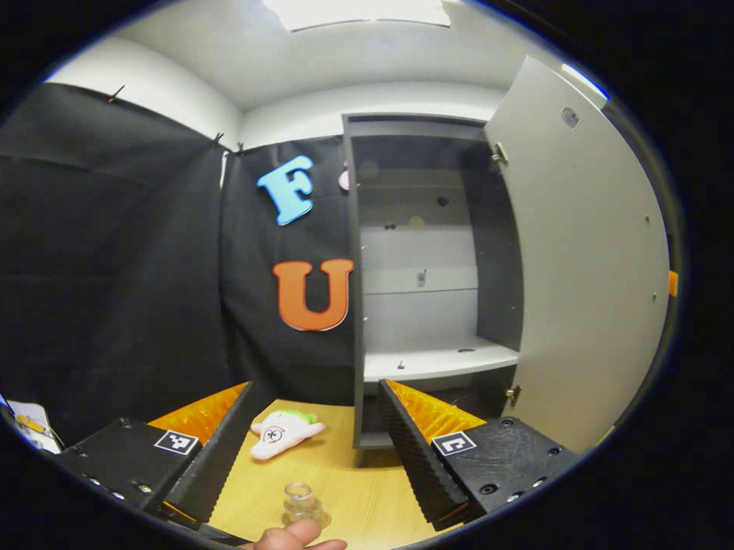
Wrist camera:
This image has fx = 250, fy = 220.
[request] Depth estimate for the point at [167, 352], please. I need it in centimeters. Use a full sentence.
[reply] The estimated depth of the point at [167, 352] from the camera is 60.5 cm.
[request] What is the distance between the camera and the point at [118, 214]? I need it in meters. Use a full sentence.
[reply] The range from the camera to the point at [118, 214] is 0.465 m.
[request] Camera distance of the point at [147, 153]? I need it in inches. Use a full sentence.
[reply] The point at [147, 153] is at a depth of 20.6 in.
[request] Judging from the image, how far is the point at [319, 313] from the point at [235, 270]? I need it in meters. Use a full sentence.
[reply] The estimated distance from the point at [235, 270] to the point at [319, 313] is 0.398 m.
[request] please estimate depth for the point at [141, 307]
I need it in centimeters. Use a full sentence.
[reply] From the viewpoint of this photo, the point at [141, 307] is 54.5 cm away.
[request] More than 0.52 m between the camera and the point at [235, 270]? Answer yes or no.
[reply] yes
